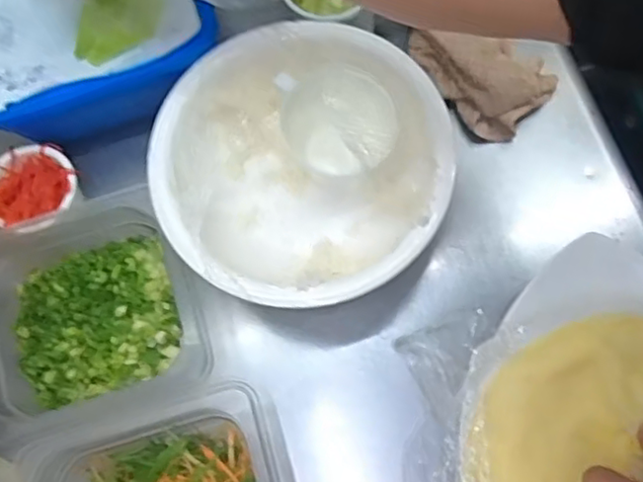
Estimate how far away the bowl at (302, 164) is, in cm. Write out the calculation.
Endpoints: (147, 164), (456, 164)
True size ≈ 24.2 cm
Apparent size = 456 - 147 = 309 px
Focal length ≈ 640 px
Distance from the camera = focal length × true size / apparent size = 640 × 24.2 / 309 = 50.1 cm
